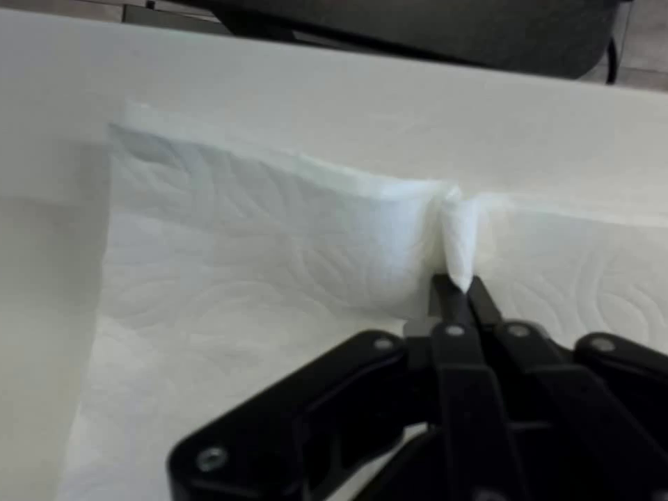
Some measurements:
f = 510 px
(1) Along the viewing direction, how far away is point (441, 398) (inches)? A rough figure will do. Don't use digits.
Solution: four inches
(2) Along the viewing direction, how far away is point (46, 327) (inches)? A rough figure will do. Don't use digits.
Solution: seven inches
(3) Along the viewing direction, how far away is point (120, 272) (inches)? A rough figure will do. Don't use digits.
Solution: seven inches
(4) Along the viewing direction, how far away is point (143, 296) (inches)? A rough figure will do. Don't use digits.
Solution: seven inches
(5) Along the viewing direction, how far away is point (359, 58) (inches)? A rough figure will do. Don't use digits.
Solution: six inches
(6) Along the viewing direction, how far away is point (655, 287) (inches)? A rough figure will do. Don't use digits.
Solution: six inches
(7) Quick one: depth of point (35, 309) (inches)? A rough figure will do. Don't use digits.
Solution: seven inches
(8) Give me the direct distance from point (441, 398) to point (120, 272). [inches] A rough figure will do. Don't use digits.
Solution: five inches
